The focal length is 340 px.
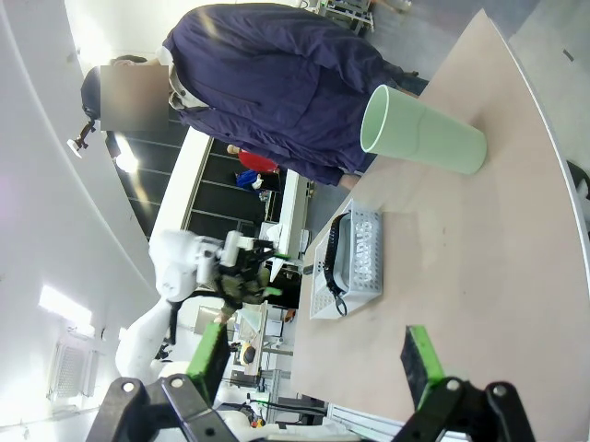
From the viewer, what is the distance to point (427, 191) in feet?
1.70

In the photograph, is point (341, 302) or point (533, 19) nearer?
point (341, 302)

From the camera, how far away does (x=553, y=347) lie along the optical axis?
0.23 m

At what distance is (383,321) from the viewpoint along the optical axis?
58.1cm

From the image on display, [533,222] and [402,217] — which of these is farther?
[402,217]

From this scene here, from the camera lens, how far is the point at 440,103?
1.682 ft

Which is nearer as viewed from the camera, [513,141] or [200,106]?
[513,141]

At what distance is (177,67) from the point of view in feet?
2.50

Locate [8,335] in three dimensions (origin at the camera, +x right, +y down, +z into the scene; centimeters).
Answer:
(-219.2, 81.1, 186.6)

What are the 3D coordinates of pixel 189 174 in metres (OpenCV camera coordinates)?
(-1.624, -0.940, 5.265)

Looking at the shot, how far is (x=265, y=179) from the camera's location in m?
5.43

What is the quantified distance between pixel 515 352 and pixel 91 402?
3.77 meters

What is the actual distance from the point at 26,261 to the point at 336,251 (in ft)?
8.86

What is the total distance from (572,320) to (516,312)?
0.254 ft

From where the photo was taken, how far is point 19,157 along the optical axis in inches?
78.28

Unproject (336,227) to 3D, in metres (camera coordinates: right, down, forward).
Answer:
(0.097, -0.009, 0.692)

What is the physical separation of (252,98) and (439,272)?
0.59 meters

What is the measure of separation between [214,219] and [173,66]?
4.85 meters

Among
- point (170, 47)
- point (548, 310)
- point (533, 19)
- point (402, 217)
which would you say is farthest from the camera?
point (533, 19)

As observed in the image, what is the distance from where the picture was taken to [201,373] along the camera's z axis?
10.5 centimetres

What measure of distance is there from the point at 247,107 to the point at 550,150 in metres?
0.68

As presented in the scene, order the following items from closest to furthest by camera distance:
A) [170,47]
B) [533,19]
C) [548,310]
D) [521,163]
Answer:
[548,310]
[521,163]
[170,47]
[533,19]

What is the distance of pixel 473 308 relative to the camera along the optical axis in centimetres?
36.1
